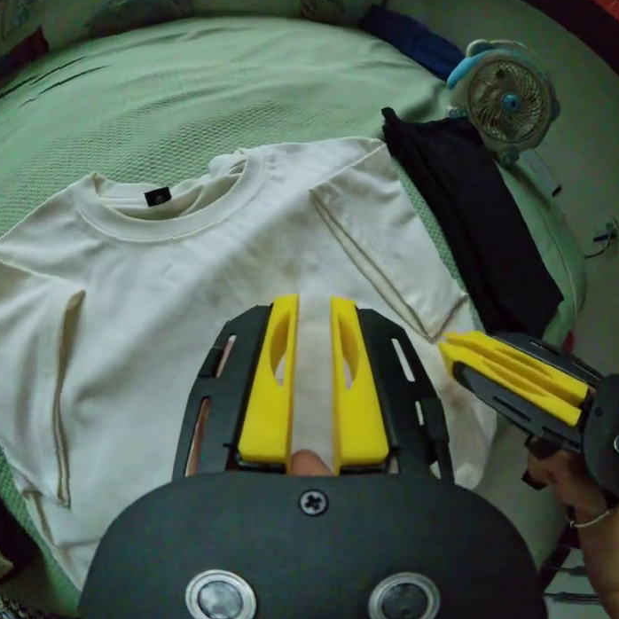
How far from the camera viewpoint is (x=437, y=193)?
1.061 ft

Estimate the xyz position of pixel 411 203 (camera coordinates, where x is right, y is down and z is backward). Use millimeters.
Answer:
(140, -148, -310)

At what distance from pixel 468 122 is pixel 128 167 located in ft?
2.323

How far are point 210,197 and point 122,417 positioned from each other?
228mm

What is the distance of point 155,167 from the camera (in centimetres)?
24.4

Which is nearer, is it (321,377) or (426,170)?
(321,377)

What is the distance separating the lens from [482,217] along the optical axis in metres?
0.341

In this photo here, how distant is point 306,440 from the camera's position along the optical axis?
0.653 feet

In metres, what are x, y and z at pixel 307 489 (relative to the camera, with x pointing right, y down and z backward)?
(-0.001, 0.042, -0.048)

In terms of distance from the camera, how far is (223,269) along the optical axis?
0.220 m

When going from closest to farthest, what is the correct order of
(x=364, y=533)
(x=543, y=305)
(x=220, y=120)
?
(x=364, y=533) < (x=220, y=120) < (x=543, y=305)

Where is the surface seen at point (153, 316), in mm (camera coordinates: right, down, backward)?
(-136, 5, -193)

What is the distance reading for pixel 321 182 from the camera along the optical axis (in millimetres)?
268

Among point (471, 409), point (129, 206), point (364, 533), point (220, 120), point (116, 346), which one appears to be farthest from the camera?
point (220, 120)

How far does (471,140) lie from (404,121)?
206 millimetres

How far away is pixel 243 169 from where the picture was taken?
257 millimetres

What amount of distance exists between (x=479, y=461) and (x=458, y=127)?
0.663m

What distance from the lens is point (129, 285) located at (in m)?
0.195

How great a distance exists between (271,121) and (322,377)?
374 mm

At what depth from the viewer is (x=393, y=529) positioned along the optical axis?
0.130ft

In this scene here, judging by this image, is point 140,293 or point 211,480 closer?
point 211,480

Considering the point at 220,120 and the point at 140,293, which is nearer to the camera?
the point at 140,293

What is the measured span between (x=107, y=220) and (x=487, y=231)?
1.707ft
